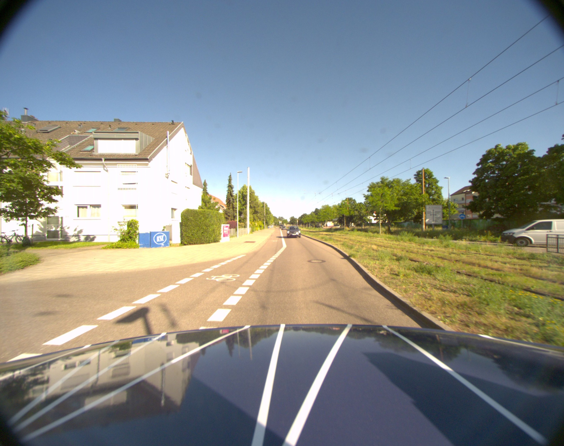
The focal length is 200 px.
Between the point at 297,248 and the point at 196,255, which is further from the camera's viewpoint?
the point at 297,248

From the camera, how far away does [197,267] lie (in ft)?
27.7

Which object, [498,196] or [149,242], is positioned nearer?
[149,242]

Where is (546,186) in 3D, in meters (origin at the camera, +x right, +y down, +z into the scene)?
(24.76, -3.63, 18.60)

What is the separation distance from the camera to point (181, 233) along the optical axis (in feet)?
48.1

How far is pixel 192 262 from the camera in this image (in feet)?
31.3

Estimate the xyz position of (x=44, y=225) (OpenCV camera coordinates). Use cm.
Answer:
(-2038, 0, 1692)

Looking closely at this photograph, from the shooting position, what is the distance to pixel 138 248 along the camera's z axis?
1246cm

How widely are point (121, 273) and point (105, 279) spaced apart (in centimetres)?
79

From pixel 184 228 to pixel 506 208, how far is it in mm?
36102

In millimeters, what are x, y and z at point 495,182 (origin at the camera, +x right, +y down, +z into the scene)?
(27252, -5434, 25382)

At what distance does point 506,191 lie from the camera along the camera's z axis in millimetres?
22857

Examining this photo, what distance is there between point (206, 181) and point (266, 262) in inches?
1402

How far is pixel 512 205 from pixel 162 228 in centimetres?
3607

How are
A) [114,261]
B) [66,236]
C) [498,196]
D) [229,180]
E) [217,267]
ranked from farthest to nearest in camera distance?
[229,180] → [498,196] → [66,236] → [114,261] → [217,267]

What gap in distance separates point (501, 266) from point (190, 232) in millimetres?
17092

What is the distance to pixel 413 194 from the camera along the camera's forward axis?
32.0 metres

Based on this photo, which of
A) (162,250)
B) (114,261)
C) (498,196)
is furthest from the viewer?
(498,196)

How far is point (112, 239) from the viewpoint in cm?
1663

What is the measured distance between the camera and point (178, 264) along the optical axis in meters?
9.14

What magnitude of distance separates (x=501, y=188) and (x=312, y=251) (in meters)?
24.9

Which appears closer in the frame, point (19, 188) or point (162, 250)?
point (19, 188)

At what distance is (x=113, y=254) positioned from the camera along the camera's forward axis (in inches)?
433
